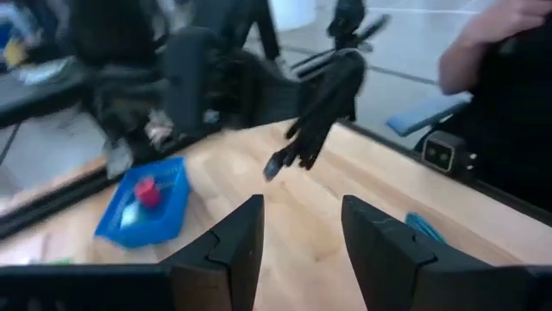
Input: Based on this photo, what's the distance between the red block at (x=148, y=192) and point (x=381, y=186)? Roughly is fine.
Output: 38 cm
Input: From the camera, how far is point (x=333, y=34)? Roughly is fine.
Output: 77 cm
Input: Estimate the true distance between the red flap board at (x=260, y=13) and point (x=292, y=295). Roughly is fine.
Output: can't see any red flap board
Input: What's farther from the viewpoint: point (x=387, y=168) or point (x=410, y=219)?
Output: point (x=387, y=168)
